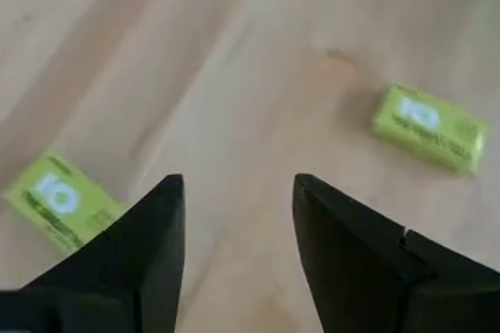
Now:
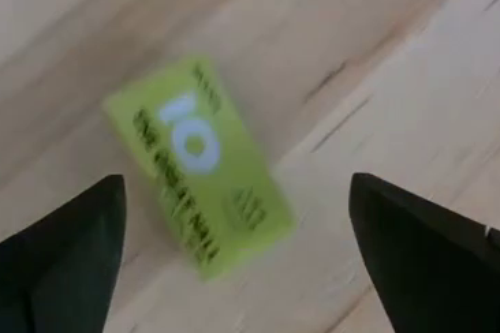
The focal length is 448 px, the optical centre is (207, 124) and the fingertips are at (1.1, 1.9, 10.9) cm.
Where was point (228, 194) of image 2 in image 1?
[89, 218]
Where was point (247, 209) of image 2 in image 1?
[104, 222]
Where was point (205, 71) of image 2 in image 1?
[56, 157]
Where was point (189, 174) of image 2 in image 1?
[61, 215]
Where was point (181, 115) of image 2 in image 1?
[48, 185]
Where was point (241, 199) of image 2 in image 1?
[98, 218]
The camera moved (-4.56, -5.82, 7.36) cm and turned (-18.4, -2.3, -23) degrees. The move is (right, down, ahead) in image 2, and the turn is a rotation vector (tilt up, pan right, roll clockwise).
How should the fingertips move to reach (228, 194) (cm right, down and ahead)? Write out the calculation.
Match in image 1: (89, 218)
Lens distortion: small
Corrected for the turn = (89, 218) rotated by (18.4, 2.3, 23) degrees = (109, 27)
Shift in y = 27 - 194 = -167 px
Pixels from centre = 27 - 124 = -97 px
Depth = (focal length * move down - pixels from centre * move ahead) / shift = (448 * (-5.82) - (-97) * 7.36) / (-167) = (-2607.36 - (-713.92)) / (-167) = -1893.44 / (-167) = 11.3 cm
Right of the camera = (x - centre x) * depth / focal length = (228 - 207) * 11.3 / 448 = 0.5 cm
Down from the camera = (y - centre y) * depth / focal length = (194 - 124) * 11.3 / 448 = 1.8 cm
Offset = (right, down, depth) - fingertips = (0.5, 1.8, 11.3) - (1.1, 1.9, 10.9) = (-0.6, -0.1, 0.4) cm
If I closed now, would that point be between the fingertips? yes
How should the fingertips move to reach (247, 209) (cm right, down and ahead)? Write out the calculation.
Match in image 1: (104, 222)
Lens distortion: small
Corrected for the turn = (104, 222) rotated by (18.4, 2.3, 23) degrees = (122, 36)
Shift in y = 36 - 209 = -173 px
Pixels from centre = 36 - 124 = -88 px
Depth = (focal length * move down - pixels from centre * move ahead) / shift = (448 * (-5.82) - (-88) * 7.36) / (-173) = (-2607.36 - (-647.68)) / (-173) = -1959.68 / (-173) = 11.3 cm
Right of the camera = (x - centre x) * depth / focal length = (247 - 207) * 11.3 / 448 = 1.0 cm
Down from the camera = (y - centre y) * depth / focal length = (209 - 124) * 11.3 / 448 = 2.1 cm
Offset = (right, down, depth) - fingertips = (1.0, 2.1, 11.3) - (1.1, 1.9, 10.9) = (-0.1, 0.2, 0.4) cm
If I closed now, would that point be between the fingertips? yes
